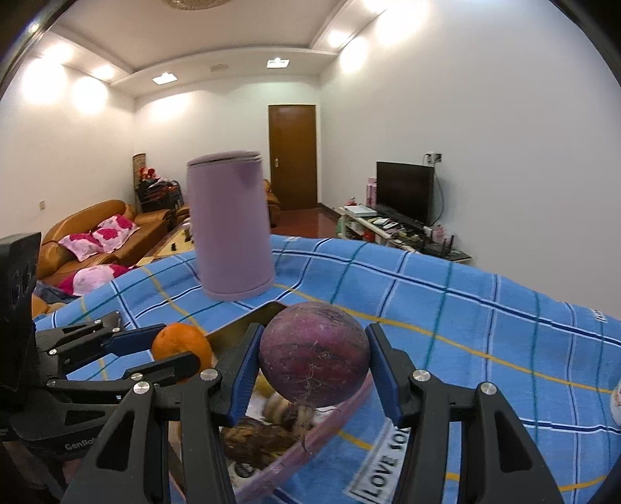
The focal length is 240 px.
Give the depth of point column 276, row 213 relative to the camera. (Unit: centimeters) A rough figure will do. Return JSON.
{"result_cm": 343}
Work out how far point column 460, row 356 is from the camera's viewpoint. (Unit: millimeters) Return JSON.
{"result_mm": 227}
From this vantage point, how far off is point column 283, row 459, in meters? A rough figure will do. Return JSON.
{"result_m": 0.12}
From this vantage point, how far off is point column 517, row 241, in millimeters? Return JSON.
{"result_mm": 951}
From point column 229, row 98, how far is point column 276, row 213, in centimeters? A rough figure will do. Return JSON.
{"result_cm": 240}
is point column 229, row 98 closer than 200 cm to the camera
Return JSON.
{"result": false}
